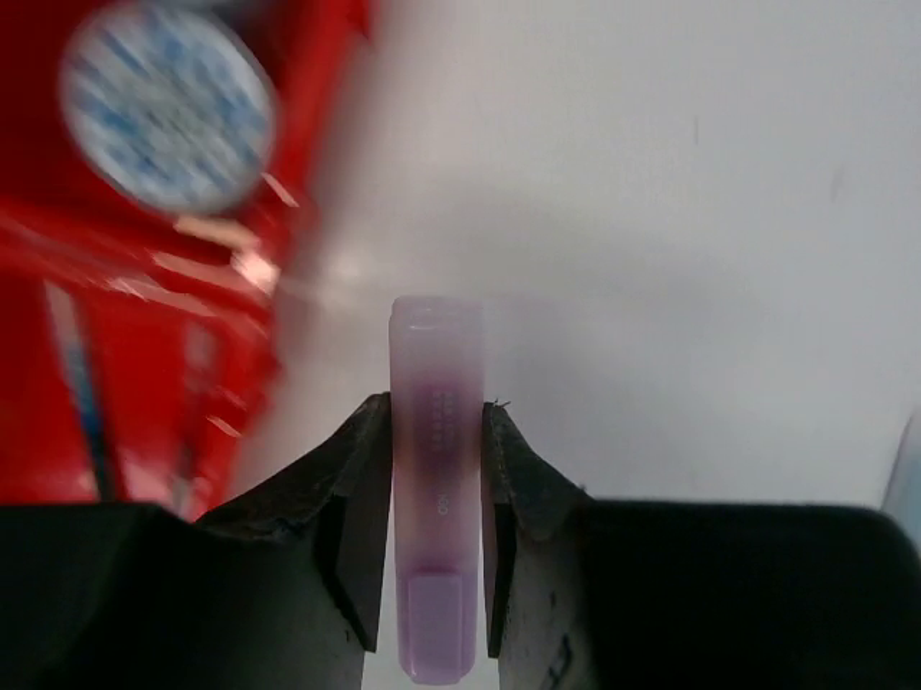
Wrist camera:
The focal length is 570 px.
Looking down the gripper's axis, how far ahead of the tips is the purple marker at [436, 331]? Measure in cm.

Around 1.1 cm forward.

